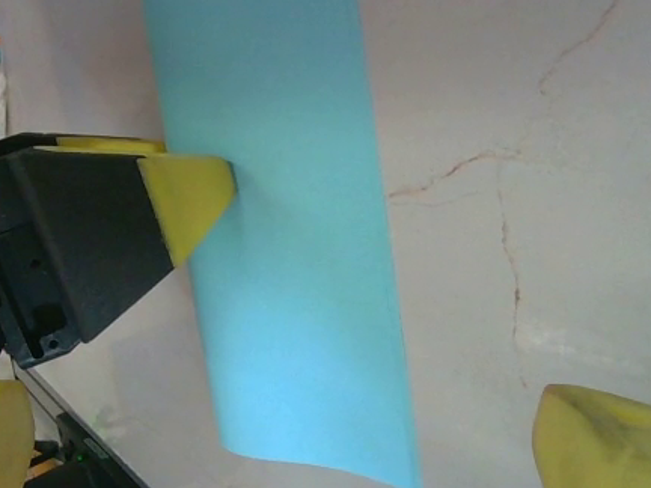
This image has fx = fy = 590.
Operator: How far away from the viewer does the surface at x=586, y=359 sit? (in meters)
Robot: 0.140 m
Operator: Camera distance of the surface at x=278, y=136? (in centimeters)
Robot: 20.2 cm
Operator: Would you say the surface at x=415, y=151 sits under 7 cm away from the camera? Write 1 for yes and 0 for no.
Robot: 0
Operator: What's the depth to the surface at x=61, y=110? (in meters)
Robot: 0.371 m
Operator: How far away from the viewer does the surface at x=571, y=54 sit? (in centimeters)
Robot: 12.2 cm
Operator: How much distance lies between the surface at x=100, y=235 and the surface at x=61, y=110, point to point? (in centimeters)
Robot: 24.6 cm
